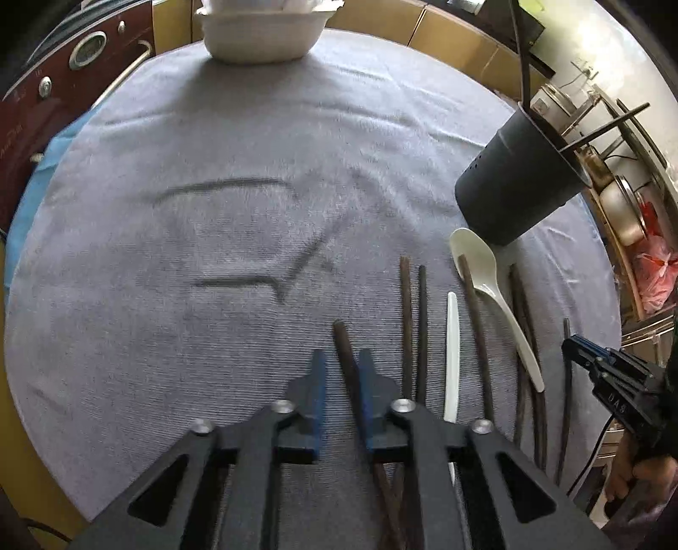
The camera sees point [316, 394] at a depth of 9 cm.
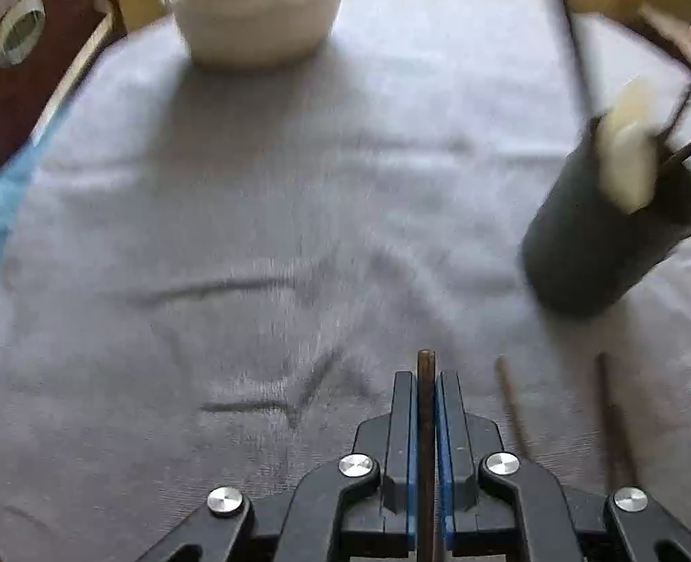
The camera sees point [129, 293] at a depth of 23 cm.
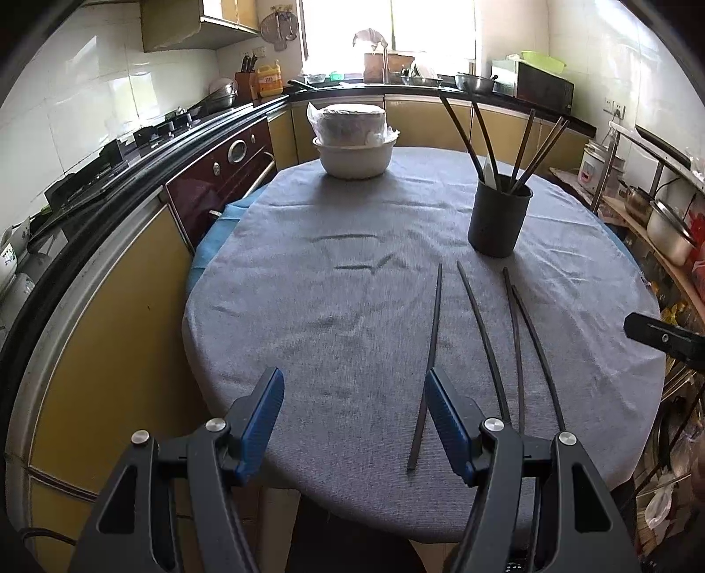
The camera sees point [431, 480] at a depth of 18 cm.
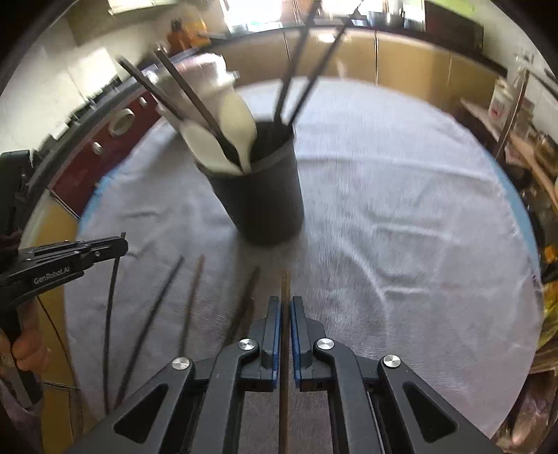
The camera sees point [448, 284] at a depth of 17 cm.
